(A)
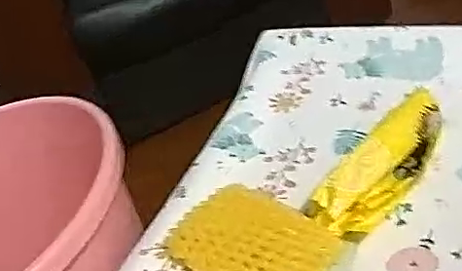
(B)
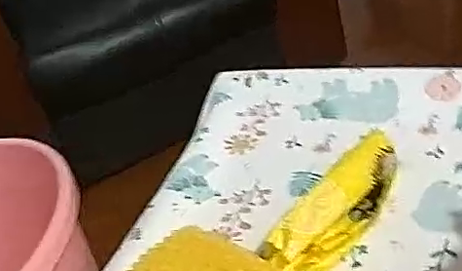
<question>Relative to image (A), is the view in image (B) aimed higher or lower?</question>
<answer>higher</answer>
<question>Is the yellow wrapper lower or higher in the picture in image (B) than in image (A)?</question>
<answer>lower</answer>
